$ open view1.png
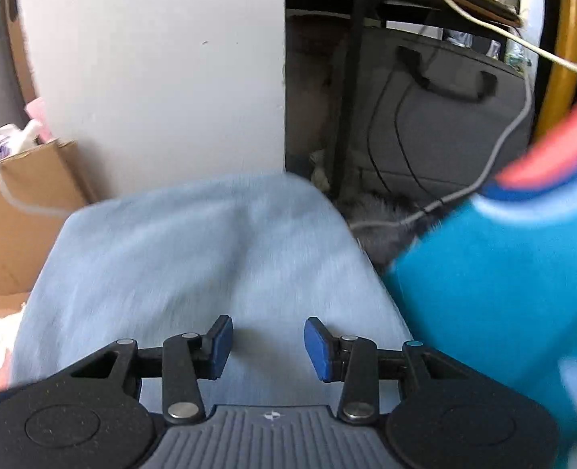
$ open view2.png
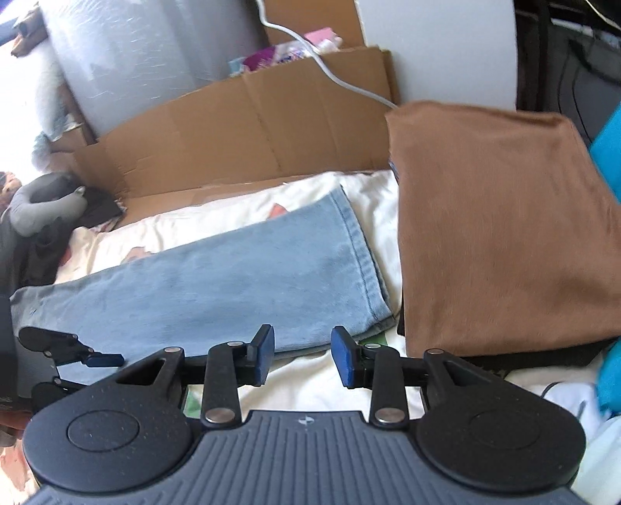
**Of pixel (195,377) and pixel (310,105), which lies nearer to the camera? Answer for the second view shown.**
pixel (195,377)

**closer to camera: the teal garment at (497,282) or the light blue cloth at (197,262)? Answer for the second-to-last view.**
teal garment

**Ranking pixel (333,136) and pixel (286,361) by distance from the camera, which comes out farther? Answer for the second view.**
pixel (333,136)

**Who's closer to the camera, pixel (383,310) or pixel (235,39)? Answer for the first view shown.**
pixel (383,310)

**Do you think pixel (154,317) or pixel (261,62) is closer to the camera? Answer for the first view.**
pixel (154,317)

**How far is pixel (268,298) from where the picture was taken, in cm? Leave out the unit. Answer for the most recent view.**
33.0

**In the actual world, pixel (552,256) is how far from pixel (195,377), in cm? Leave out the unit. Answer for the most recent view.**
25.8

